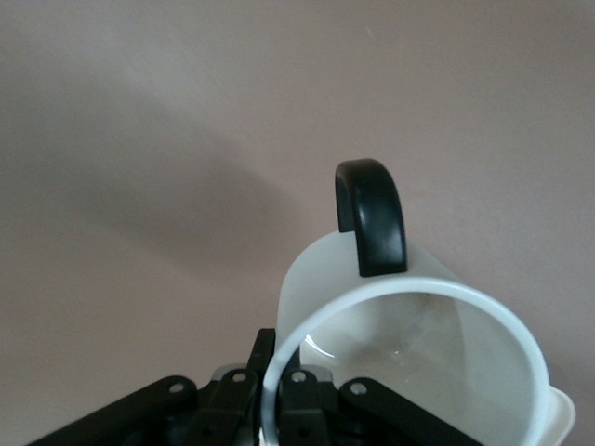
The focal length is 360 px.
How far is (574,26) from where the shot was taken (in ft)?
1.064

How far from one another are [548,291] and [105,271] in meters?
0.443

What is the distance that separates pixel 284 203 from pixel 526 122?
0.240 meters

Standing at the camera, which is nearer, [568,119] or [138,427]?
[138,427]

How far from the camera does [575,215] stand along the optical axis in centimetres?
35.1

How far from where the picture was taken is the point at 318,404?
105 mm

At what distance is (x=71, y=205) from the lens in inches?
13.31

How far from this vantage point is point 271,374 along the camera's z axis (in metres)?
0.119

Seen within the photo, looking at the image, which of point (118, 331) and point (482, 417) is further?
point (118, 331)

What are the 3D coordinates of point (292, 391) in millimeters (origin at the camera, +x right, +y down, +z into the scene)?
(-3, 51, 112)

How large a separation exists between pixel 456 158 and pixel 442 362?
232 millimetres

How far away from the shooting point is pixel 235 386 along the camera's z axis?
114 millimetres

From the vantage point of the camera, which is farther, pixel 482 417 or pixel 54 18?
pixel 54 18

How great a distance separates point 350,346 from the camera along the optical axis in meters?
0.190

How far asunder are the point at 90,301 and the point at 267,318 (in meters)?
0.175

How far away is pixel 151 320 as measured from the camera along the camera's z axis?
0.357m

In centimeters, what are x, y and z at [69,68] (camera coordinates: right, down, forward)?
(-20.7, -14.2, 31.9)

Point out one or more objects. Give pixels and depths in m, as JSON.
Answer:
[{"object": "black handle", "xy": [372, 217], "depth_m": 0.109}]
